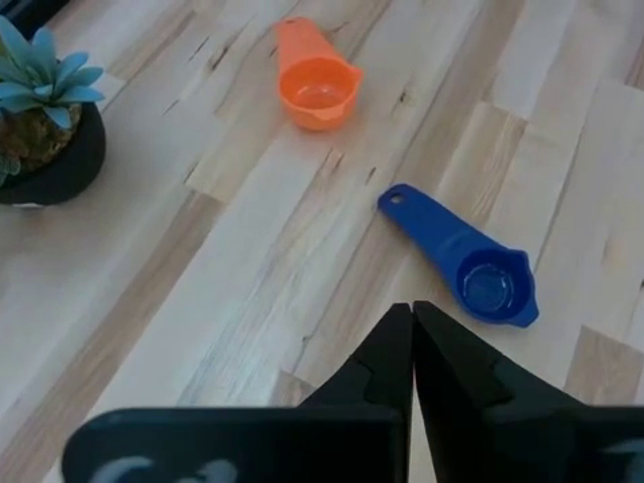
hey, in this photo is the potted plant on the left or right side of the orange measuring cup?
left

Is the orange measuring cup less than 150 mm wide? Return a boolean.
true

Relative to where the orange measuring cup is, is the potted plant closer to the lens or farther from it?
closer

